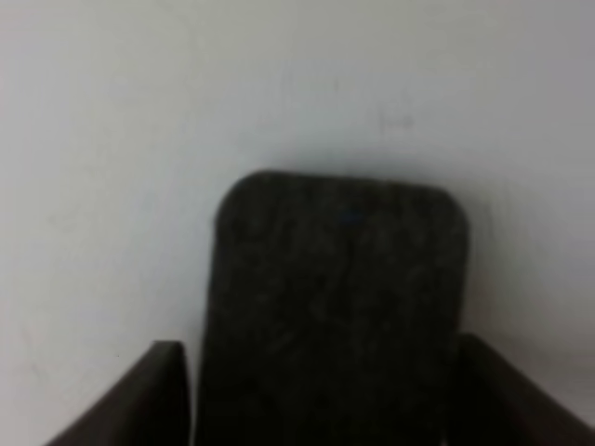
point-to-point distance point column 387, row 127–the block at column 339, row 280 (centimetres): 3.5
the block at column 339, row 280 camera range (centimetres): 10.2
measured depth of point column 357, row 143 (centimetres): 11.6
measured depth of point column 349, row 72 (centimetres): 11.6
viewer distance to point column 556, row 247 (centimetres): 11.5
